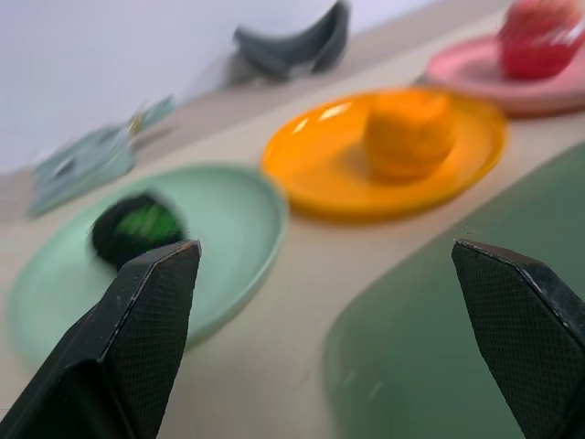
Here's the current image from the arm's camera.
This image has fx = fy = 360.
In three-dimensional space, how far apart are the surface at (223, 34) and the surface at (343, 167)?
roughly 38 centimetres
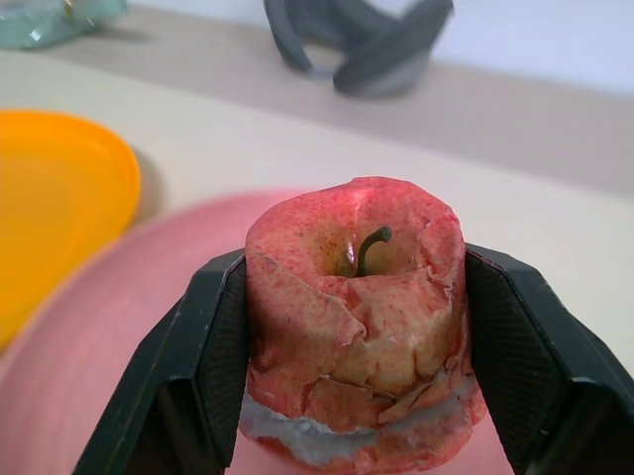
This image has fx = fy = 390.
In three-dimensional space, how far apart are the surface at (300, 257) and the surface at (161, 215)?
roughly 15 centimetres
